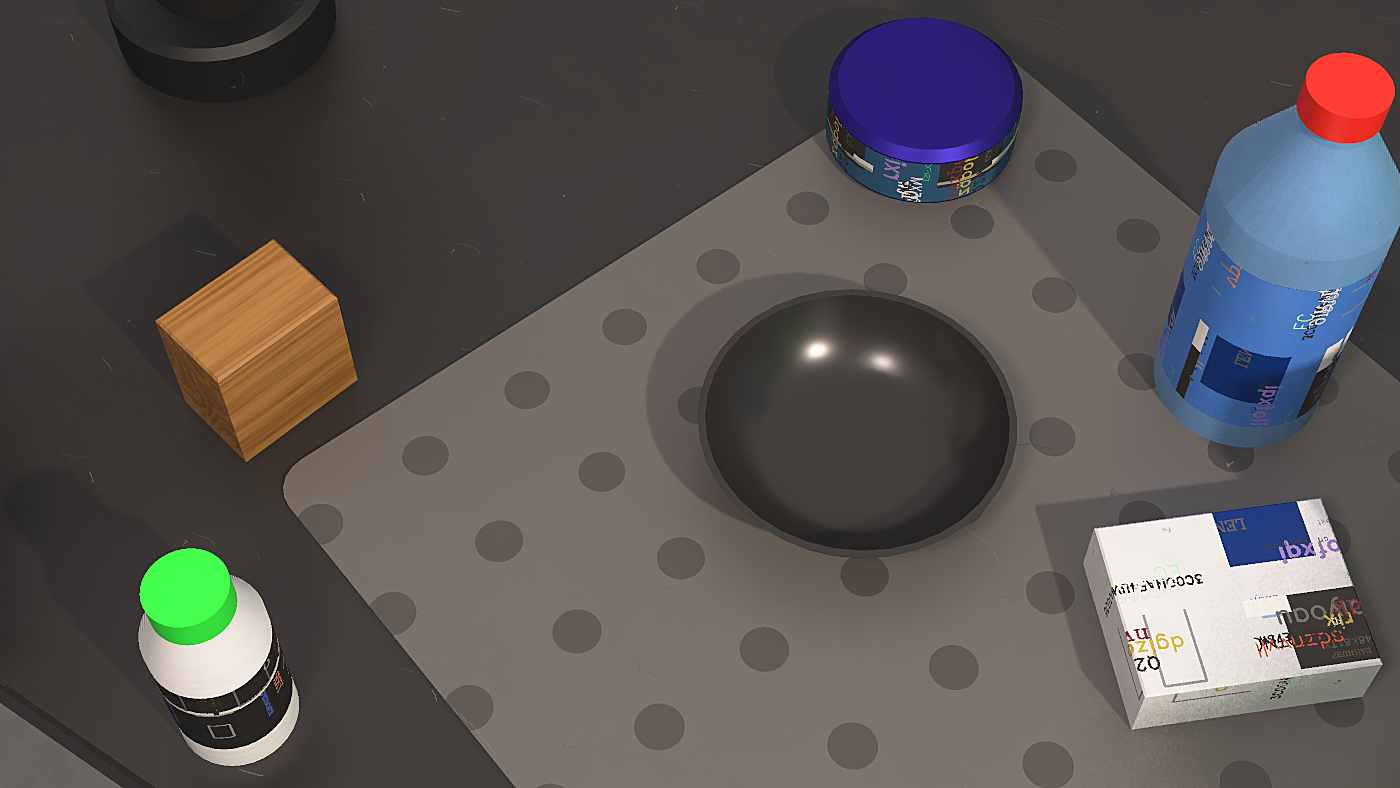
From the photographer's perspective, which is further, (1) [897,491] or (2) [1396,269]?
(2) [1396,269]

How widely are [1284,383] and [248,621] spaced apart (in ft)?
1.308

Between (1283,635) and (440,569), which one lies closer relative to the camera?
(1283,635)

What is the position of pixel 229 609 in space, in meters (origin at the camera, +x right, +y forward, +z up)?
(-0.158, 0.685, -0.072)

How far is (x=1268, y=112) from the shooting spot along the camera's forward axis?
927 mm

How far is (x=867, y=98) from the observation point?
882 millimetres

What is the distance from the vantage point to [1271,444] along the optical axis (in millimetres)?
825

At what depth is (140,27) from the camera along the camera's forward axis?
0.909 meters

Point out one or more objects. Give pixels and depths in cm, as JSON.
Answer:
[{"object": "block", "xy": [258, 349], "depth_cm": 78.2}, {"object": "bottle", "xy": [215, 659], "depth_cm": 69.1}]

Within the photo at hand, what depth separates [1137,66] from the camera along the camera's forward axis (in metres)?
0.942

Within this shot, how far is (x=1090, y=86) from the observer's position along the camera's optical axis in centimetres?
93.6

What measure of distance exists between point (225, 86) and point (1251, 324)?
46.2 centimetres

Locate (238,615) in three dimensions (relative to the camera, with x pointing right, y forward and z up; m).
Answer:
(-0.157, 0.694, -0.075)

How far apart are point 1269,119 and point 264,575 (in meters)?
0.416

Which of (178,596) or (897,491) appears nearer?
(178,596)

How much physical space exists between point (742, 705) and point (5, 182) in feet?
1.352

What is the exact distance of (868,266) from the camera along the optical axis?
0.875m

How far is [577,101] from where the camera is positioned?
93.1cm
